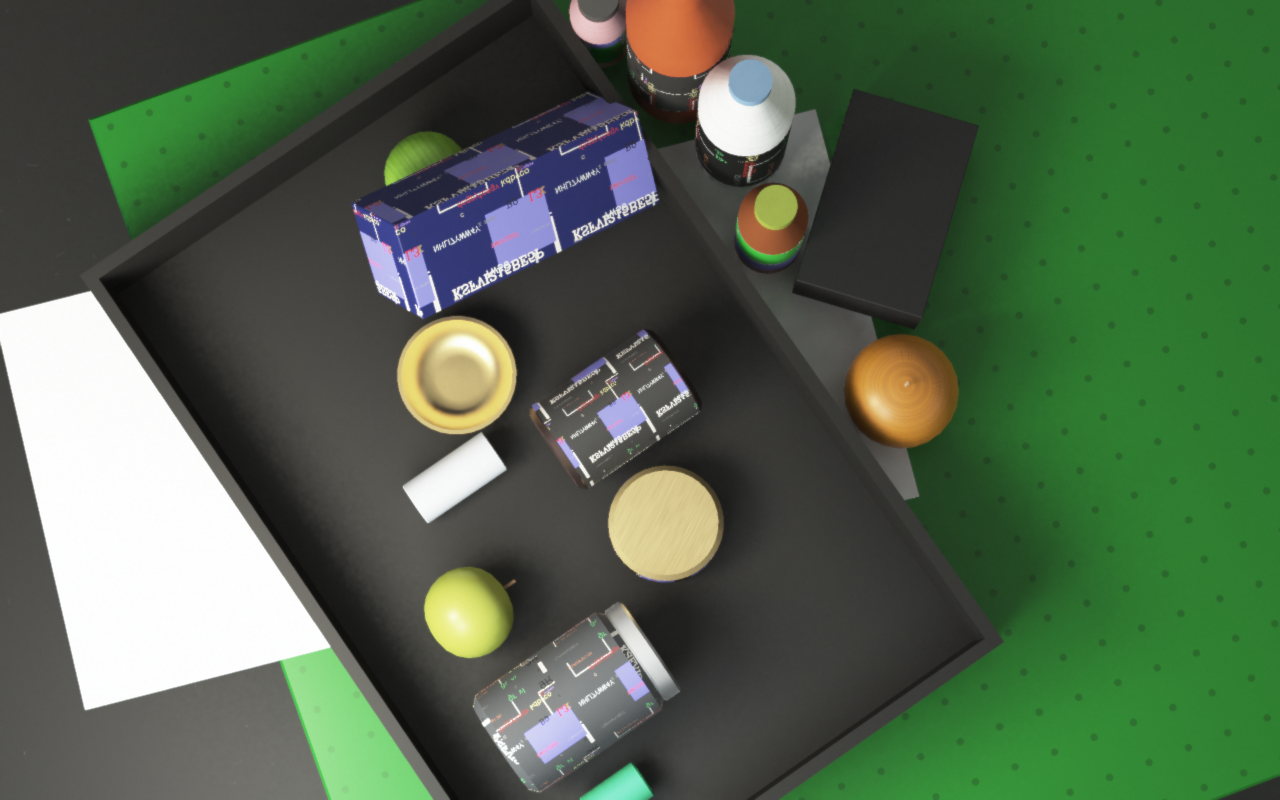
- How far from the camera would you say the bowl @ (456, 375) is?
- 2.01 metres
- How far from the camera would you say the can @ (665, 524) is?
- 1.96 metres
- How far from the camera would you say the spot at pixel (441, 519) is?
- 2.00 metres
- How far from the camera would you say the jar @ (575, 697) is?
- 1.90 metres
- How far from the camera would you say the spot at pixel (38, 663) is?
- 2.62 metres
